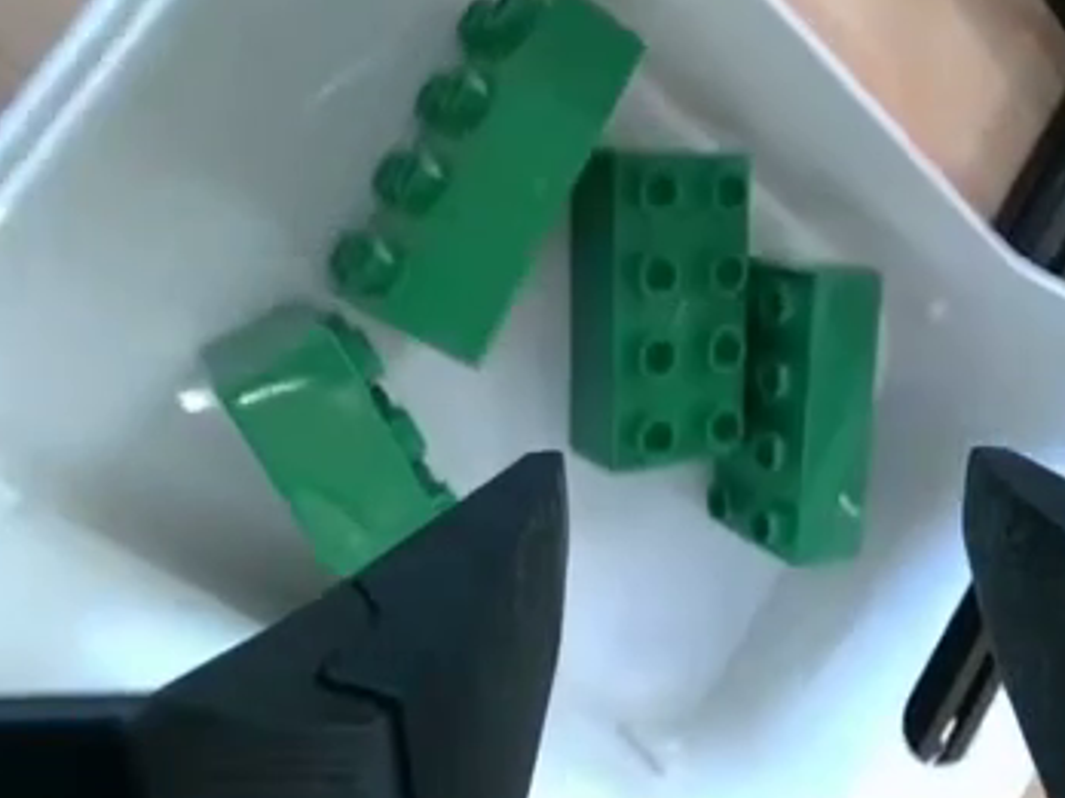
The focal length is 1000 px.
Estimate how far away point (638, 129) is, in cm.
21.0
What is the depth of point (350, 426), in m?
0.16
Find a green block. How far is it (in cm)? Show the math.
Pixel: (429, 267)
Edges: (423, 124), (564, 204)
Apparent span = √((564 − 423)² + (204 − 124)²) = 162 px
Actual span ≈ 2.9 cm
Distance = focal length × actual span / apparent span = 1000 × 2.9 / 162 = 17.9 cm
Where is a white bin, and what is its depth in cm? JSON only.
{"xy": [7, 527], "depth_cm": 17.1}
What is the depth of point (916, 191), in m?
0.19
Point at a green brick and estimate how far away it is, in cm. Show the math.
Pixel: (335, 441)
Edges: (265, 469), (385, 394)
Apparent span = √((385 − 265)² + (469 − 394)²) = 142 px
Actual span ≈ 2.2 cm
Distance = focal length × actual span / apparent span = 1000 × 2.2 / 142 = 15.5 cm
